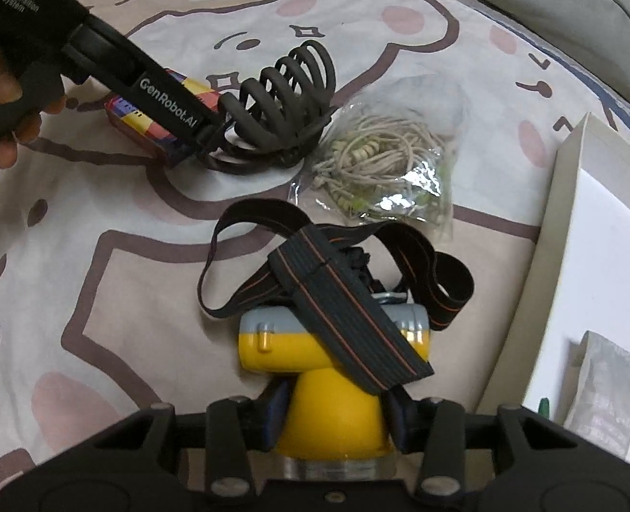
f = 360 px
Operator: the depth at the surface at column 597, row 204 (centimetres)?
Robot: 22.2
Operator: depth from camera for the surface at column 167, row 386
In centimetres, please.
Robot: 14.7
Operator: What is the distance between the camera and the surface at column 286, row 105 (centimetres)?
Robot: 17.5
